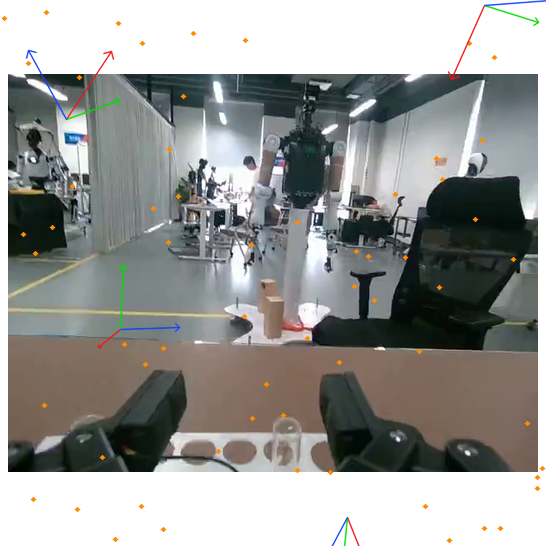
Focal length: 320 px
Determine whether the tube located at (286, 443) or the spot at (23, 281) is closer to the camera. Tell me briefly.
The tube located at (286, 443).
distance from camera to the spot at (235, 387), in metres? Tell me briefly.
0.45 m, roughly.
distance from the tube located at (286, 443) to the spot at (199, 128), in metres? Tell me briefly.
My estimate is 7.20 m.
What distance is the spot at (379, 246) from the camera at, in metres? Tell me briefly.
Close to 6.61 m.
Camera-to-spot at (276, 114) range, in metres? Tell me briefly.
Around 6.45 m.
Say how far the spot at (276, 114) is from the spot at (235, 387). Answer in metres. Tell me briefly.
Around 6.91 m, point to point.
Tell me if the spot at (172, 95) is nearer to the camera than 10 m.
Yep
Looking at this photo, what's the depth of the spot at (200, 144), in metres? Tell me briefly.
The camera is 6.58 m from the spot at (200, 144).
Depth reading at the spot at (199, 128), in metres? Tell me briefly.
Its depth is about 6.51 m.
